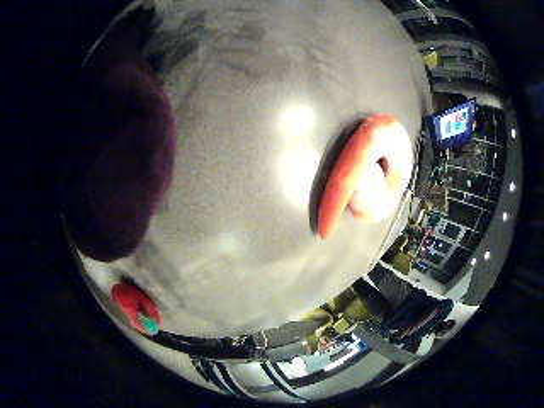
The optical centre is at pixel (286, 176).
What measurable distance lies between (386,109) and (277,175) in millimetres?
186

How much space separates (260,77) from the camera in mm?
74

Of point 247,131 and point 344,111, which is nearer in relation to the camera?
point 247,131

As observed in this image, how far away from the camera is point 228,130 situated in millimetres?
73

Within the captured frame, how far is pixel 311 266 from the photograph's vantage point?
13.1 centimetres

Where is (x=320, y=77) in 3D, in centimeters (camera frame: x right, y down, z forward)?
(2.7, -8.0, 9.2)

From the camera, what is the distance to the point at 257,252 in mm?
96

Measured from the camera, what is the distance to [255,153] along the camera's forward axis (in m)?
0.083

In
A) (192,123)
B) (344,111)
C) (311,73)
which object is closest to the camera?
(192,123)

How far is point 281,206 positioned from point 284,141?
0.163ft

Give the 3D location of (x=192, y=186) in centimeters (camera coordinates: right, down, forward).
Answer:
(-6.1, 1.0, 6.8)

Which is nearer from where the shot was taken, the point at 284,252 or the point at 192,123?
the point at 192,123

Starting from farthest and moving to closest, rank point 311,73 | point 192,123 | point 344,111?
point 344,111
point 311,73
point 192,123

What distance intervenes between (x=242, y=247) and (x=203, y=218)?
0.039 m

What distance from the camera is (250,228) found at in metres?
0.090

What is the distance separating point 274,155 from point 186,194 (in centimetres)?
6.5

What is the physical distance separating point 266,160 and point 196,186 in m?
0.049

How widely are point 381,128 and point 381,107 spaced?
8.2 centimetres

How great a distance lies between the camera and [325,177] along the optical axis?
0.368 ft

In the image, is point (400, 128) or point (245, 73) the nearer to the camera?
point (245, 73)

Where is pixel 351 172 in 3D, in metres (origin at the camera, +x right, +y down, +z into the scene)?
(0.049, 0.001, 0.094)

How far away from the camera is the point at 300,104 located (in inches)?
3.52

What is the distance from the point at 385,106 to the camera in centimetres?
14.2
